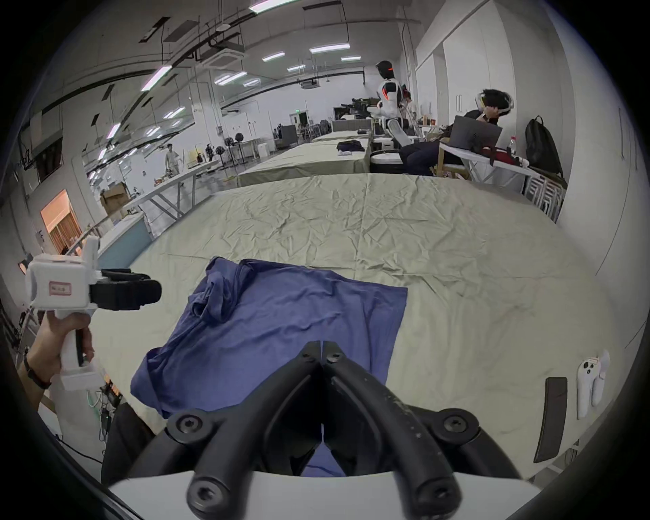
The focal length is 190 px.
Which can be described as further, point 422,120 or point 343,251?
point 422,120

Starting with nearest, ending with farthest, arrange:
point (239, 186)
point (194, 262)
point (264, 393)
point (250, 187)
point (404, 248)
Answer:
point (264, 393), point (404, 248), point (194, 262), point (250, 187), point (239, 186)

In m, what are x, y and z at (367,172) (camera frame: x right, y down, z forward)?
(0.327, -0.684, 1.365)

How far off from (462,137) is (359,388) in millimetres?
1272

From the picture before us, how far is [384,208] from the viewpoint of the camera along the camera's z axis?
0.613 meters

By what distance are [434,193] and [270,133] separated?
7.123 meters

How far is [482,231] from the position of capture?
45.4 cm

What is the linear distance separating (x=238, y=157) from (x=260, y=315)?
7522 millimetres

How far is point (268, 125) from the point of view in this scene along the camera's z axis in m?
5.630

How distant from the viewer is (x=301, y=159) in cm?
152.8

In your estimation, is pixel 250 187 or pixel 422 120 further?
pixel 422 120

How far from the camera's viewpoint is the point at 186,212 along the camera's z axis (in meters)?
0.992

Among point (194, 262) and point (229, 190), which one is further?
point (229, 190)

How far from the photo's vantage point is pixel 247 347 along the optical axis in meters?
0.294

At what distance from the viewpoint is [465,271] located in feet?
1.171

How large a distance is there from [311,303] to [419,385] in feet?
0.766

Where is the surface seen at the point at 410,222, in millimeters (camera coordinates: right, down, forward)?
(252, -111, 526)

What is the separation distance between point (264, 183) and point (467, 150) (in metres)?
1.215

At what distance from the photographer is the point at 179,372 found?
244 millimetres

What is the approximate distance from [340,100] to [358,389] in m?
8.537

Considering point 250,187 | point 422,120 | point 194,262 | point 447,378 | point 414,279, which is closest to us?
point 447,378

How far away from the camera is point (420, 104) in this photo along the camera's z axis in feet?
10.699

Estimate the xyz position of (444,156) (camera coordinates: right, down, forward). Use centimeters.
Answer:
(91.6, -80.4, 115.5)
